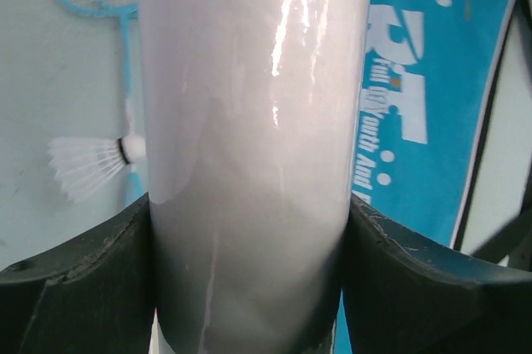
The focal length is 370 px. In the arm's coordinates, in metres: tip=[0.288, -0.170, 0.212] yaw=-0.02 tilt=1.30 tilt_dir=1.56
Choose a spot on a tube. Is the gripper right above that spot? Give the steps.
Tube: at (249, 114)
Where the gripper would land: (250, 194)
Error right in the image ≈ 0.004 m
Error up in the image ≈ -0.003 m
Image right, in the arm's axes = (cos(yaw), sin(yaw)) = (cos(-0.02), sin(-0.02)) = (1.000, -0.020)
Image up, in the arm's axes = (-sin(yaw), cos(yaw)) = (0.020, 1.000)
Move = error right · image right + error up · image up = 0.004 · (1.000, -0.020) + (-0.003) · (0.020, 1.000) = (0.004, -0.003) m
Goal = tip + move = (0.288, -0.170) + (0.004, -0.003) = (0.292, -0.173) m
Length of the move = √(0.004² + (-0.003)²) = 0.005 m
Lined up (within 0.02 m)? 0.005 < 0.02, so yes
